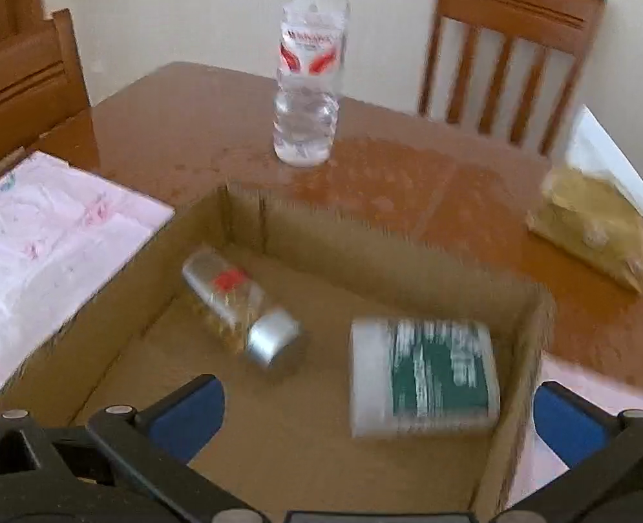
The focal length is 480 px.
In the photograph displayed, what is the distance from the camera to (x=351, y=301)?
1.162 ft

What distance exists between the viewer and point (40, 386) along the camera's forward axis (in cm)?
23.8

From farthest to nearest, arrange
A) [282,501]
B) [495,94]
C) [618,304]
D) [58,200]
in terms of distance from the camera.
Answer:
[495,94] → [58,200] → [618,304] → [282,501]

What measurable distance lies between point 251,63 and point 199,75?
0.81m

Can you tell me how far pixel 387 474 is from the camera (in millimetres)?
258

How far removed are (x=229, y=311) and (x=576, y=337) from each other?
10.58 inches

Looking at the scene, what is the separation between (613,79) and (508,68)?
0.27m

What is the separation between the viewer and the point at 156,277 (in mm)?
320

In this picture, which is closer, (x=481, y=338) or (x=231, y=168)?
(x=481, y=338)

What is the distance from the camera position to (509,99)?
1063 mm

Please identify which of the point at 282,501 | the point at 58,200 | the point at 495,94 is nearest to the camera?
the point at 282,501

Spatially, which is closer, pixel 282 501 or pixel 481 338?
pixel 282 501

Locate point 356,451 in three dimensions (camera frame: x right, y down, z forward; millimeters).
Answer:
(19, 112, 269)

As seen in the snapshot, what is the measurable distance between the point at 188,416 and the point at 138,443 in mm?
34

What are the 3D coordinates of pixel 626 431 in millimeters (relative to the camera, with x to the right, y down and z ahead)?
(58, 33, 75)

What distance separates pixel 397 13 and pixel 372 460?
1133mm

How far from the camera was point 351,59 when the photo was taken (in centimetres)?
124.4

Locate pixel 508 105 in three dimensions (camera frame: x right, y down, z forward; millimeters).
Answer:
(448, -385, 1072)

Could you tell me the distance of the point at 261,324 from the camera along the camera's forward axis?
0.925ft

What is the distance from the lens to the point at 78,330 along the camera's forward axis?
260 millimetres

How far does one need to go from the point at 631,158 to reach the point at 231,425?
119.1 cm

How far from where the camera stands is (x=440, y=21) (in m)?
1.00

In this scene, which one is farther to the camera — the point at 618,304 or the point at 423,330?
the point at 618,304
